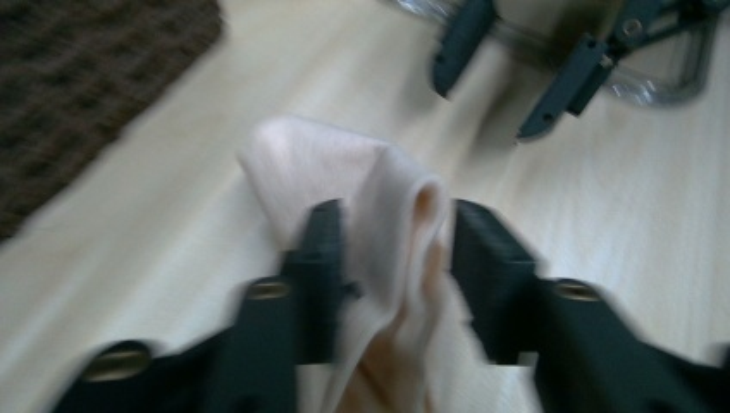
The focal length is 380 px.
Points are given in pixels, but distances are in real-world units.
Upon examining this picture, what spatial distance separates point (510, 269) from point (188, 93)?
16.9 centimetres

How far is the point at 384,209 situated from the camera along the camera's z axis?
0.373 ft

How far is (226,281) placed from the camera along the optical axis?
0.444 ft

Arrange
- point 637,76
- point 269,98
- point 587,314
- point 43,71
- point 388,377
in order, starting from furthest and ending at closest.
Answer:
point 637,76 → point 269,98 → point 43,71 → point 388,377 → point 587,314

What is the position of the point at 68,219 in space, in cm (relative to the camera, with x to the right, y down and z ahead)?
(-11.5, 0.5, 14.3)

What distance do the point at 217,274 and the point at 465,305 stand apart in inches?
3.60

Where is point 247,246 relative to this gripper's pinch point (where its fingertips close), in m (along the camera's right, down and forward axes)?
(-0.055, 0.008, 0.029)

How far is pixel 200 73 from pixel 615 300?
0.210m

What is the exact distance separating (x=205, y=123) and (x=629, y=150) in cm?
20.0

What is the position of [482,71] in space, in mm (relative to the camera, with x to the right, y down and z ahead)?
(63, -73, 199)

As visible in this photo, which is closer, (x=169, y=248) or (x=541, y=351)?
(x=541, y=351)

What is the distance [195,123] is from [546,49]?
0.191 m

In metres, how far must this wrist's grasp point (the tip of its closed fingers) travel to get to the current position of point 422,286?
0.021

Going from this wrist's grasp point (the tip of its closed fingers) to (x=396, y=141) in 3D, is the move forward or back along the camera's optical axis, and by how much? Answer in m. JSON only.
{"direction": "forward", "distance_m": 0.059}

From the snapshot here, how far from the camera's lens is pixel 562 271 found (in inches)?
5.73

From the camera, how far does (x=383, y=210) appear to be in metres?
0.114

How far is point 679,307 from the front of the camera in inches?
5.53

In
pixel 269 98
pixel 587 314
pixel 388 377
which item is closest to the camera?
pixel 587 314

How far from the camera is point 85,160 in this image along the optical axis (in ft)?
0.492

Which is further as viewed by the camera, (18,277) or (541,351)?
(18,277)

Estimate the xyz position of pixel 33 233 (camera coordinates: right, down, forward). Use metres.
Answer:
(-0.124, 0.010, 0.139)

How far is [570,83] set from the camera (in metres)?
0.131

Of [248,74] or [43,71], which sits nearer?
[43,71]

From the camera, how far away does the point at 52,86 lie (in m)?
0.131

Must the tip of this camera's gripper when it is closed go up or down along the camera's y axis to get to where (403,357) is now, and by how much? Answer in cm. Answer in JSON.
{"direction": "down", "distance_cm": 3.5}

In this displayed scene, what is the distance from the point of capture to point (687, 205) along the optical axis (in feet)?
0.536

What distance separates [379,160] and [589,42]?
8.6cm
